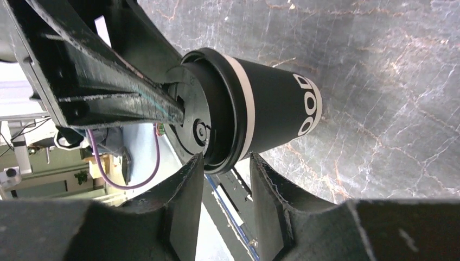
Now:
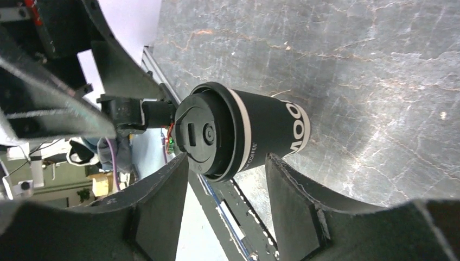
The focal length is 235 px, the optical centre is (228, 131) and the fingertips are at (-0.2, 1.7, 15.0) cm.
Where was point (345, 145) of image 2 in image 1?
[362, 122]
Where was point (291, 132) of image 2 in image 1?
[302, 108]
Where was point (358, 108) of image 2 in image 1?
[381, 77]
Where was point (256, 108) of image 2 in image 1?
[262, 83]
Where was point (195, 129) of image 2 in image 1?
[185, 111]
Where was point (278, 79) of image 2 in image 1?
[279, 46]
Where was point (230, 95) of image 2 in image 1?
[229, 68]
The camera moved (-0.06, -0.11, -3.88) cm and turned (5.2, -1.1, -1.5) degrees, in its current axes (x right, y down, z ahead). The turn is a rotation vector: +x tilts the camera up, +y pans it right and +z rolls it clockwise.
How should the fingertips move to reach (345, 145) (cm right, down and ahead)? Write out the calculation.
Same point in image 1: (362, 122)
Lens distortion: small
Without the rotation = (362, 122) rotated by (-5.2, 1.1, 1.5) degrees = (368, 147)
Shift in x = 368 - 345 = 23 px
Pixels from centre = 368 - 228 = 140 px
Depth = (focal length * move right - pixels from centre * move ahead) / shift = (235 * (-0.06) - 140 * (-3.88)) / 23 = (-14.1 - (-543.2)) / 23 = 529.1 / 23 = 23.0 cm
Right of the camera = (x - centre x) * depth / focal length = (345 - 228) * 23.0 / 235 = 11.5 cm
Down from the camera = (y - centre y) * depth / focal length = (145 - 131) * 23.0 / 235 = 1.4 cm
Offset = (right, down, depth) - fingertips = (11.5, 1.4, 23.0) - (-0.2, 1.7, 15.0) = (11.7, -0.3, 8.0) cm
Between the fingers? no
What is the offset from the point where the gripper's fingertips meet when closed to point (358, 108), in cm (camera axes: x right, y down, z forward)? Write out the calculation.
Same point in image 1: (381, 77)
Lens distortion: small
Without the rotation = (381, 77) rotated by (-5.2, 1.1, 1.5) degrees = (386, 103)
Shift in x = 386 - 358 = 28 px
Pixels from centre = 386 - 228 = 158 px
Depth = (focal length * move right - pixels from centre * move ahead) / shift = (235 * (-0.06) - 158 * (-3.88)) / 28 = (-14.1 - (-613.04)) / 28 = 598.94 / 28 = 21.4 cm
Right of the camera = (x - centre x) * depth / focal length = (358 - 228) * 21.4 / 235 = 11.8 cm
Down from the camera = (y - centre y) * depth / focal length = (108 - 131) * 21.4 / 235 = -2.1 cm
Offset = (right, down, depth) - fingertips = (11.8, -2.1, 21.4) - (-0.2, 1.7, 15.0) = (12.0, -3.8, 6.4) cm
Between the fingers? no
